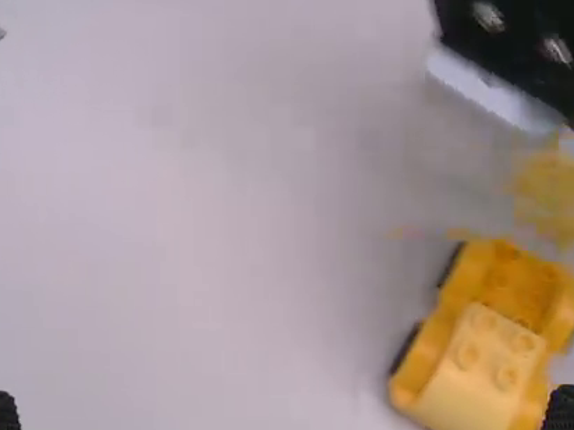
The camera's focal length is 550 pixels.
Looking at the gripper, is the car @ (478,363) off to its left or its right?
right
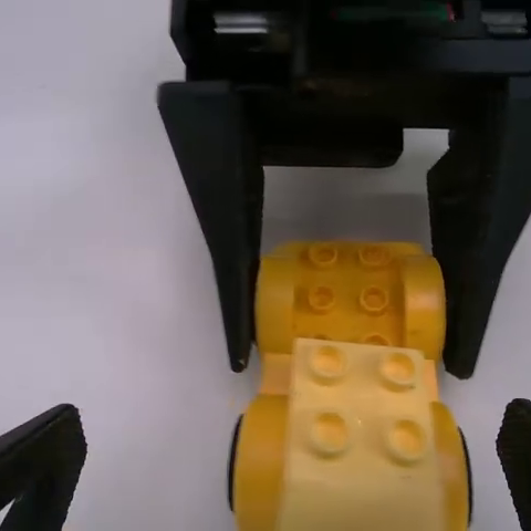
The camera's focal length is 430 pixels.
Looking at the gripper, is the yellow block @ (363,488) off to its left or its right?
right
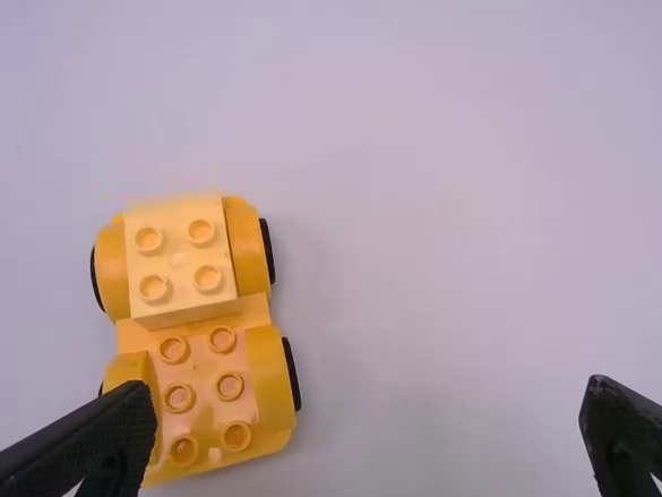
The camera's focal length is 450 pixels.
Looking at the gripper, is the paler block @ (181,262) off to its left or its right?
left
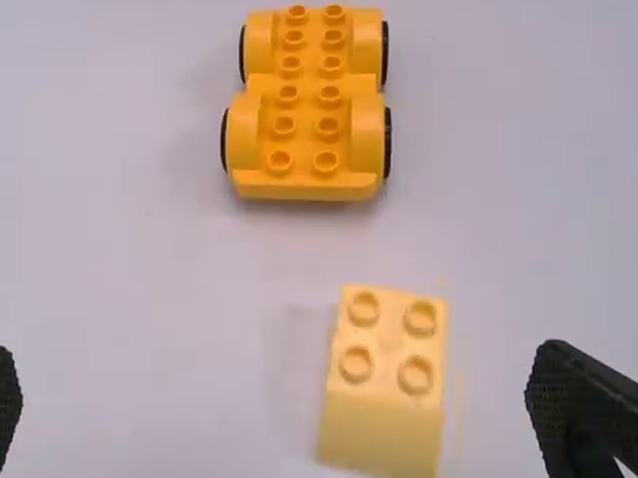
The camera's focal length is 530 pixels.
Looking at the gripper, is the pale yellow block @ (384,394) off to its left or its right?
right
